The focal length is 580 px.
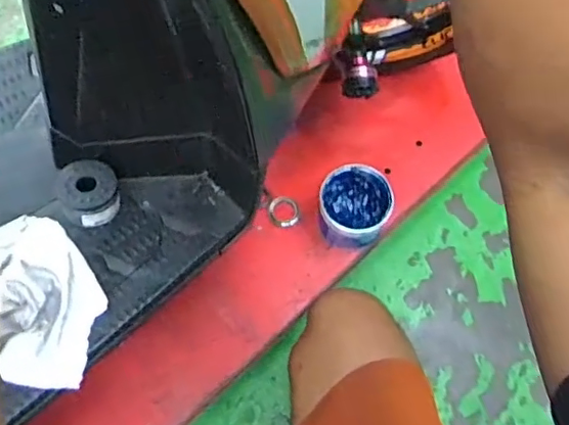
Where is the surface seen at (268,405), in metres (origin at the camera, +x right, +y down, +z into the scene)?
(-0.025, 0.310, 0.926)

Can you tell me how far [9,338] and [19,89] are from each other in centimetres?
30.2

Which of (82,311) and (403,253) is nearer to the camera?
(82,311)

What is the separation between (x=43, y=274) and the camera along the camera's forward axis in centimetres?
55.3

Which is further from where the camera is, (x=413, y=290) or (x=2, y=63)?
(x=413, y=290)

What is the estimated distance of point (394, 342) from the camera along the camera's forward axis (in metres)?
0.70

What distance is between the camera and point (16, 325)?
0.51 m

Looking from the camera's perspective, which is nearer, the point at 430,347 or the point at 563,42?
the point at 563,42

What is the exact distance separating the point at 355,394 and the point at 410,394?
0.211 feet

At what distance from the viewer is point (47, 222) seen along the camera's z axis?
0.58 m

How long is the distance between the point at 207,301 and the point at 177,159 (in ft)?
0.96

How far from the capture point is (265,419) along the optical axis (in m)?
0.92

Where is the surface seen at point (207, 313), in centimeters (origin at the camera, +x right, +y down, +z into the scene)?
(-11.4, 14.9, 85.2)

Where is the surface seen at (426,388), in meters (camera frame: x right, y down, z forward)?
(0.167, 0.208, 0.679)

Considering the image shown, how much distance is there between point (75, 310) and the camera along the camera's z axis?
550 millimetres

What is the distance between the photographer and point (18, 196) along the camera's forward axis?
62.9 centimetres

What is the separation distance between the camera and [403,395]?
0.67 metres

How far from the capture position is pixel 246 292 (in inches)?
33.79

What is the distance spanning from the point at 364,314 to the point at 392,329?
0.127 ft

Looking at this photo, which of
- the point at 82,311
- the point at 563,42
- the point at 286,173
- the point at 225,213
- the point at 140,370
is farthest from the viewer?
the point at 286,173

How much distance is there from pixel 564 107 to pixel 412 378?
1.701 ft

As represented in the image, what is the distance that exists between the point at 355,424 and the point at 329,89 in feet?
1.62

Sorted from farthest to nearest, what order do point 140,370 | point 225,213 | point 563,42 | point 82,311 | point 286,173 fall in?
point 286,173 > point 140,370 > point 225,213 > point 82,311 > point 563,42
